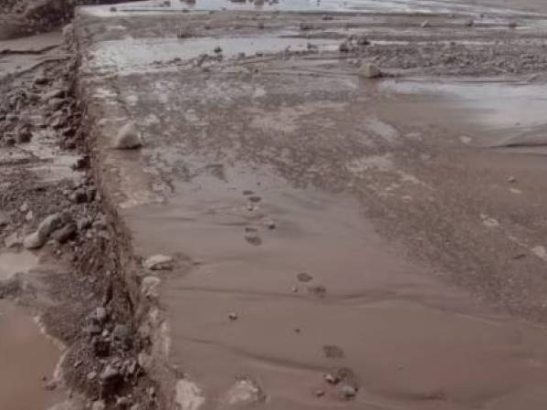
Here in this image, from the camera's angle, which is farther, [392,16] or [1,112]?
[392,16]

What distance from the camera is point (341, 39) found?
30.5 feet

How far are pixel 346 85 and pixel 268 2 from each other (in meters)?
9.75

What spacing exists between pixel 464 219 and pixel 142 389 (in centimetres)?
195

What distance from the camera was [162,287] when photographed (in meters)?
2.64

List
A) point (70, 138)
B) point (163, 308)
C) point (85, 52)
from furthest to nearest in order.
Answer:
point (85, 52), point (70, 138), point (163, 308)

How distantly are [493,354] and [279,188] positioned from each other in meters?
1.81

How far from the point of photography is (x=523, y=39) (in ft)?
30.5

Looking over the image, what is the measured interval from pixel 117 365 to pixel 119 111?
3.07m

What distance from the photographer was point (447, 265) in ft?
9.55

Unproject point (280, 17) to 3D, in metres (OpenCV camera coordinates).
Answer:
(0.14, -3.68, 11.92)

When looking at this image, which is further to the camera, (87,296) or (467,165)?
(467,165)

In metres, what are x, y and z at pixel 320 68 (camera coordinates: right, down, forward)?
(0.57, -1.64, 7.26)

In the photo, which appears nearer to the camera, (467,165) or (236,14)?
(467,165)

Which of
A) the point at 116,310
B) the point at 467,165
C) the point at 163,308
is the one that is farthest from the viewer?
the point at 467,165

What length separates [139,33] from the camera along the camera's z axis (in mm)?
9585

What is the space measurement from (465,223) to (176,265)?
1575mm

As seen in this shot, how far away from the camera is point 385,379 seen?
7.04 ft

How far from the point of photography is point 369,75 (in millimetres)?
6756

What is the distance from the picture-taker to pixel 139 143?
4356 millimetres

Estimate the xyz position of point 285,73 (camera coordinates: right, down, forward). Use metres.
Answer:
(0.14, -1.51, 6.98)

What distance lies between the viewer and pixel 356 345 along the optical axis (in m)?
2.31

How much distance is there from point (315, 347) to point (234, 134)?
8.97ft
